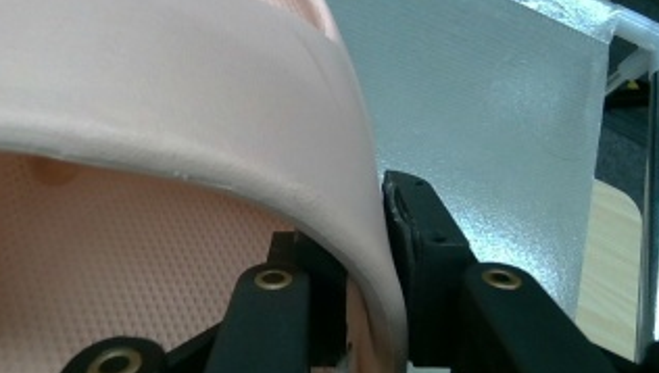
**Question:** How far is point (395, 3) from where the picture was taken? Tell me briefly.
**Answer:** Around 19.6 cm.

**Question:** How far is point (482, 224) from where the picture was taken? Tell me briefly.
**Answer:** Around 16.5 cm.

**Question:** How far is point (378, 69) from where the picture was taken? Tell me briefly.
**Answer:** Around 18.2 cm.

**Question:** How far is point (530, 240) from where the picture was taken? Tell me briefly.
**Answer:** Around 16.7 cm.

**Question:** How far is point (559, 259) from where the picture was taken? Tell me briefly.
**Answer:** Around 16.6 cm.

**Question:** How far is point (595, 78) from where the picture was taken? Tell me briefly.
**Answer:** Around 20.5 cm.

